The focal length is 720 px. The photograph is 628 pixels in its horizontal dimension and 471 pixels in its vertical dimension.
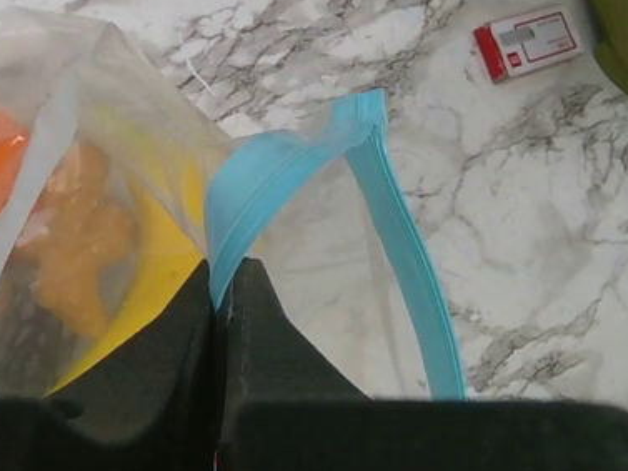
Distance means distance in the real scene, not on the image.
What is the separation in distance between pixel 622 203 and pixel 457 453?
19.97 inches

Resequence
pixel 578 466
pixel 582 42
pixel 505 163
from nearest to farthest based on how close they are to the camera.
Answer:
pixel 578 466 → pixel 505 163 → pixel 582 42

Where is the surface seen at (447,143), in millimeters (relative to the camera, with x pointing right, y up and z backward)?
(81, 57, -448)

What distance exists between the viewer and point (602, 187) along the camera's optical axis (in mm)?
494

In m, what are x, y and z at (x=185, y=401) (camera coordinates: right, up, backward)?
(-0.014, -0.018, -0.077)

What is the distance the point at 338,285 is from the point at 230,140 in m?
0.100

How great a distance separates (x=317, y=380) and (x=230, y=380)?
10 mm

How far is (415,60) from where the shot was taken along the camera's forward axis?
44.7cm

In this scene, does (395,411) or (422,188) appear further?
(422,188)

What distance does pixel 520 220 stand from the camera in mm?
463

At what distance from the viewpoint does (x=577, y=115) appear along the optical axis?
49.4 cm

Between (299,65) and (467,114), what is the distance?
4.55 inches

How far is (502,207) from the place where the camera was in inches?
18.05

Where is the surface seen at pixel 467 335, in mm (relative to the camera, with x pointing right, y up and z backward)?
(89, -58, -436)

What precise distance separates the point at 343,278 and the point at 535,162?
159 millimetres

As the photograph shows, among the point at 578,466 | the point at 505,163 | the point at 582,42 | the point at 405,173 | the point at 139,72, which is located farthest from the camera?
the point at 582,42

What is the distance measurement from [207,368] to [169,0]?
0.339 metres

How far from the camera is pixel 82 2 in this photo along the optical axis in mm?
367

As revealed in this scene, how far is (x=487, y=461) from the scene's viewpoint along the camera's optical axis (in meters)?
0.033

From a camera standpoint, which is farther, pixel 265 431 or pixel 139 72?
pixel 139 72

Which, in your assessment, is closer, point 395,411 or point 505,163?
point 395,411

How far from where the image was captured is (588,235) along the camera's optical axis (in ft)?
1.585

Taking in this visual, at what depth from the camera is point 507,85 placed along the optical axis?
1.552 feet
